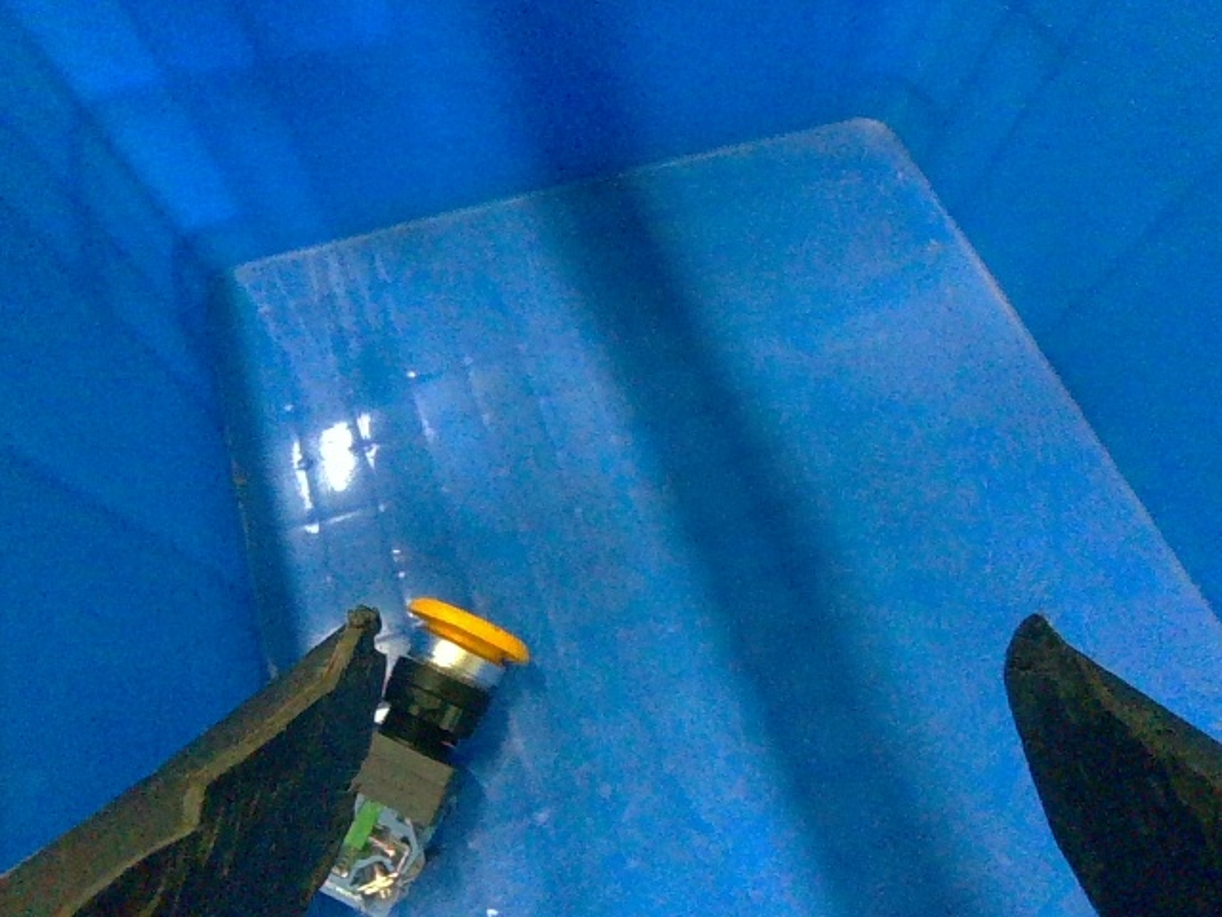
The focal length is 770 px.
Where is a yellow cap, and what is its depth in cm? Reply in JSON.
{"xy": [455, 625], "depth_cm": 21.4}
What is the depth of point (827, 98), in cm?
32.8
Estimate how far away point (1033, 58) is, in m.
0.262
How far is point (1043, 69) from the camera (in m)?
0.260
